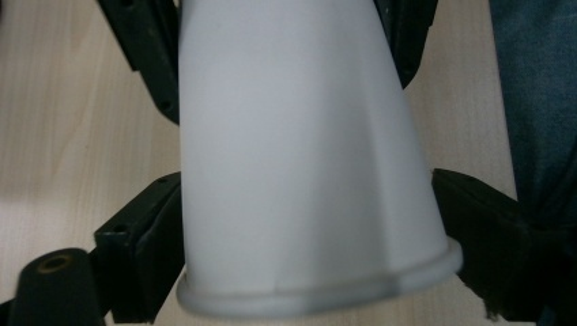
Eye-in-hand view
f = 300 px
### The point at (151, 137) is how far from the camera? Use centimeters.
about 18 cm

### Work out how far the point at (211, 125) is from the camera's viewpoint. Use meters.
about 0.07 m

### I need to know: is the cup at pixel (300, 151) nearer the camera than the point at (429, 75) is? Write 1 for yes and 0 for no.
1

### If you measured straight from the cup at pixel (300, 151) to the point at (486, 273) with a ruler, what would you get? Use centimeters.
about 5 cm

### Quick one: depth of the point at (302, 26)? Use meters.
about 0.07 m

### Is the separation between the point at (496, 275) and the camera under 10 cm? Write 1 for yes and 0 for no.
1

